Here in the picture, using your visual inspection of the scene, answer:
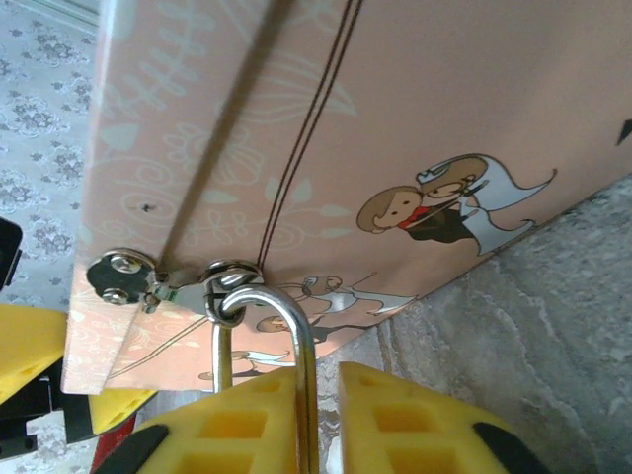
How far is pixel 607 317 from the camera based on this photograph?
68mm

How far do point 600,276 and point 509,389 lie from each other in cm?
2.9

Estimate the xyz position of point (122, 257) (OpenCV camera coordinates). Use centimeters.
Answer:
(-3.7, 0.4, 7.2)

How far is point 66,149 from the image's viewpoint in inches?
22.67

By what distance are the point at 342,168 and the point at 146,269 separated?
0.145 ft

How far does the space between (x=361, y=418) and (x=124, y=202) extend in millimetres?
54

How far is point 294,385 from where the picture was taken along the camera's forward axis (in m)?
0.079

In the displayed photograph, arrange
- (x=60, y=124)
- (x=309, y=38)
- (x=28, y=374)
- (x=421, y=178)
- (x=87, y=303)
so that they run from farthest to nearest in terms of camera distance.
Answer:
(x=60, y=124) > (x=28, y=374) > (x=87, y=303) > (x=421, y=178) > (x=309, y=38)

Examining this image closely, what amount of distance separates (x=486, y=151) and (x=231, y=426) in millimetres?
67

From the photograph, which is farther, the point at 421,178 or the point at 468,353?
the point at 468,353

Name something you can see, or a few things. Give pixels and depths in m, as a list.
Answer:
- metal hasp (148, 281): 0.080 m
- padlock (308, 355): 0.081 m

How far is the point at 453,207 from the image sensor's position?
7.3cm

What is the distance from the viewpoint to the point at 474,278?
0.309 ft

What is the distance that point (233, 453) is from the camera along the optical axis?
5.9 centimetres

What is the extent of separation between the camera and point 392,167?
62 mm

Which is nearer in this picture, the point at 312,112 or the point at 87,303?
the point at 312,112

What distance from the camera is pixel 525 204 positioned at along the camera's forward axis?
0.244 feet

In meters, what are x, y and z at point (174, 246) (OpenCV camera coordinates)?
(-0.028, 0.002, 0.074)
